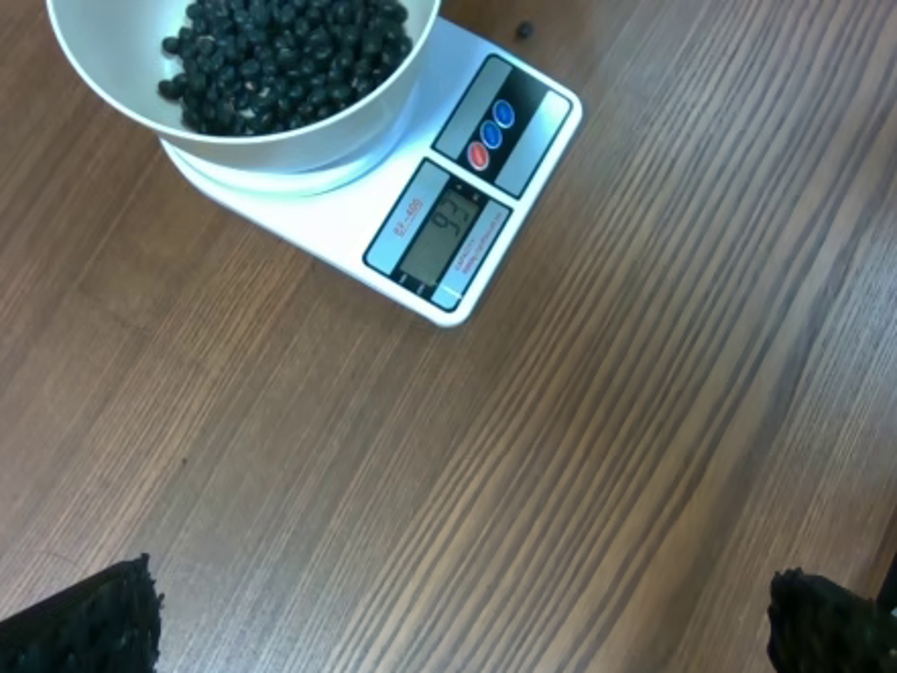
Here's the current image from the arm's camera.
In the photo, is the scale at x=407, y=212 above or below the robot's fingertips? above
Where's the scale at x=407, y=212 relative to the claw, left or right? left
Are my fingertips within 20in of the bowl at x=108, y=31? yes
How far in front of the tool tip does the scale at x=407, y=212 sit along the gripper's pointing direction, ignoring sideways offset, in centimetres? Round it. 27cm
